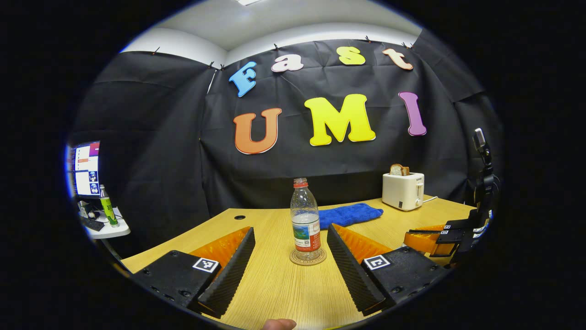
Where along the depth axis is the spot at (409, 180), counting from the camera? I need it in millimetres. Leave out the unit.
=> 399
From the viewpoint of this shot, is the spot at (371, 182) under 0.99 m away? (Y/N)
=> Y
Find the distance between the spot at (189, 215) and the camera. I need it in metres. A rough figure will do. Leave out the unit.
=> 0.62
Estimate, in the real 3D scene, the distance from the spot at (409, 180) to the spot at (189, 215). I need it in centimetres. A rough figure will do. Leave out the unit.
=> 106
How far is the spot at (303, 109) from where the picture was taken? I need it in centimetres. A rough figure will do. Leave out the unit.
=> 69
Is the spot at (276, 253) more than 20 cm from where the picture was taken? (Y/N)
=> Y
